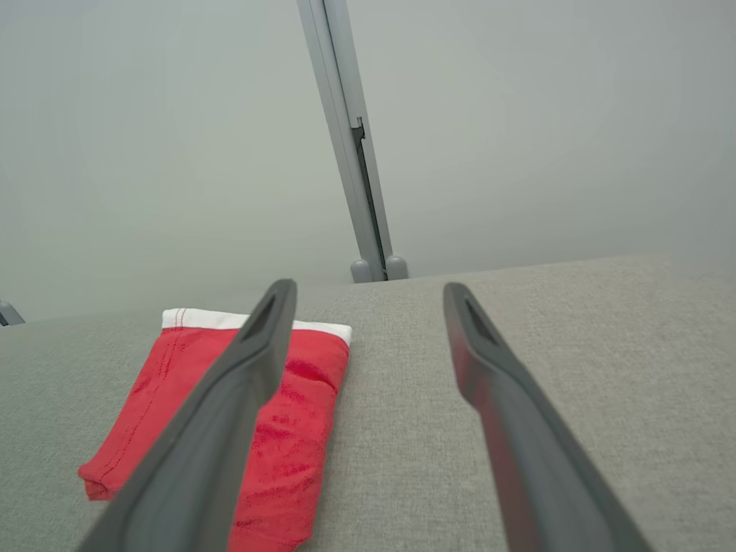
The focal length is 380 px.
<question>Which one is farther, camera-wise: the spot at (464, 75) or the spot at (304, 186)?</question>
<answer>the spot at (304, 186)</answer>
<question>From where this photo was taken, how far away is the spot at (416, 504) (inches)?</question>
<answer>roughly 8 in</answer>
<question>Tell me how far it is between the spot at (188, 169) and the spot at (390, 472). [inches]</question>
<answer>roughly 26 in</answer>
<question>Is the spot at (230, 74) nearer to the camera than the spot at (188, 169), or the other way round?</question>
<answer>the spot at (230, 74)</answer>
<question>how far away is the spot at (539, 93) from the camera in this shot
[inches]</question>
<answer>roughly 21 in</answer>
